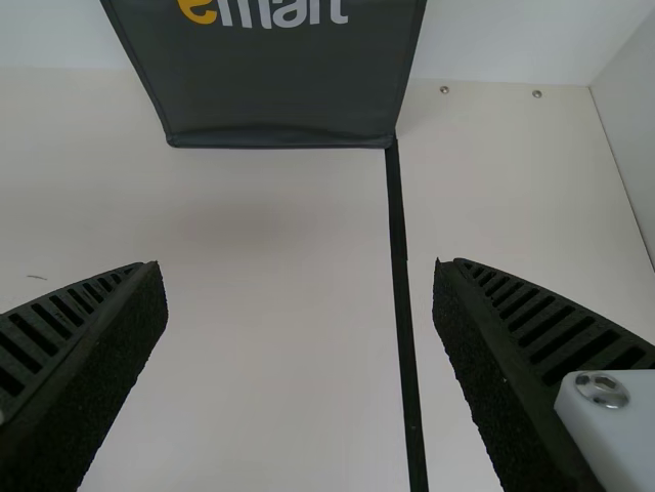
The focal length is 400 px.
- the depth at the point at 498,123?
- 567mm
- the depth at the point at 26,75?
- 567mm
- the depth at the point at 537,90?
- 597mm
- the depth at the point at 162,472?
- 370mm
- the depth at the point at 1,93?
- 551mm
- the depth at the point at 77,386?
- 73mm
